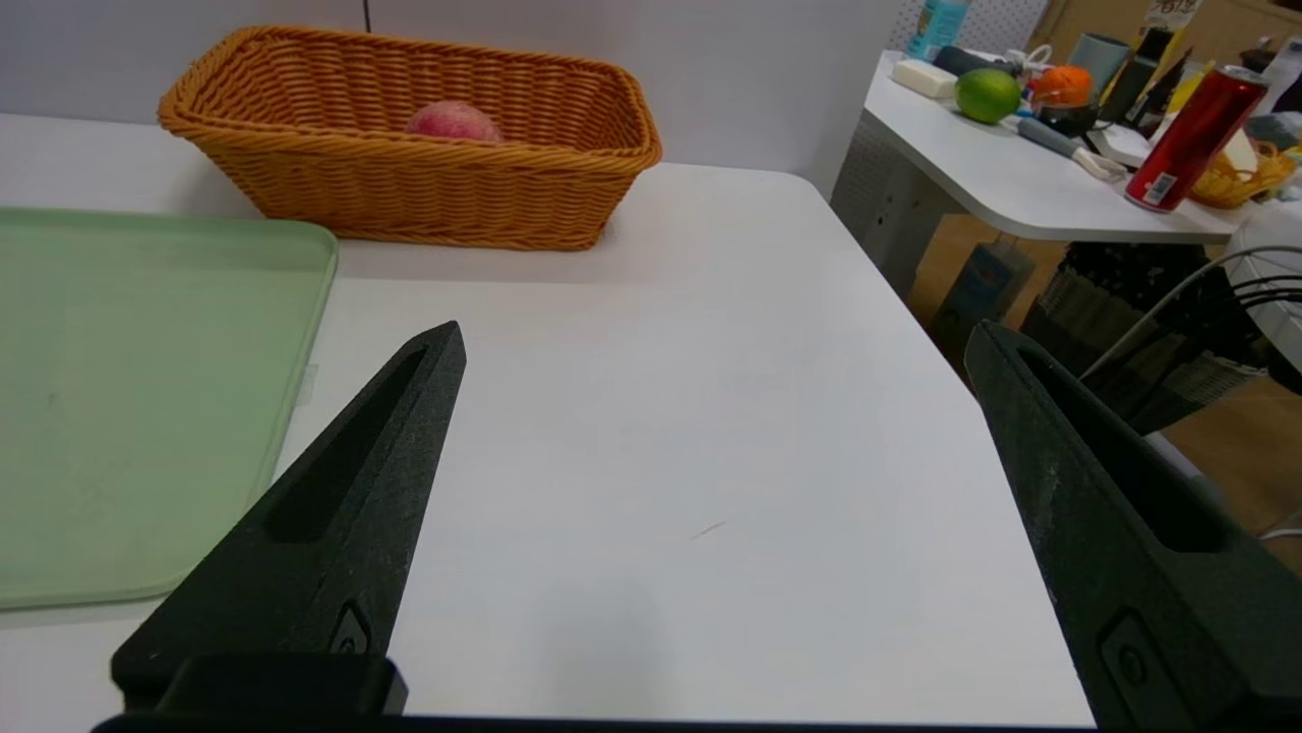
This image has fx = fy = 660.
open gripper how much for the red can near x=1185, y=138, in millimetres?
58 mm
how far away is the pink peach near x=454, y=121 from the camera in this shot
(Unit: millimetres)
430 mm
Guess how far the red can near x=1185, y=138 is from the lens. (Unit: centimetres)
70.2 cm
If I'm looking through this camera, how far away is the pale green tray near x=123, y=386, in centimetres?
32.1 cm
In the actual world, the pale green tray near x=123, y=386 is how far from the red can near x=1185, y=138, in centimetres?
94.8 cm
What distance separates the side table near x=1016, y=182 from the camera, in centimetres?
73.7 cm
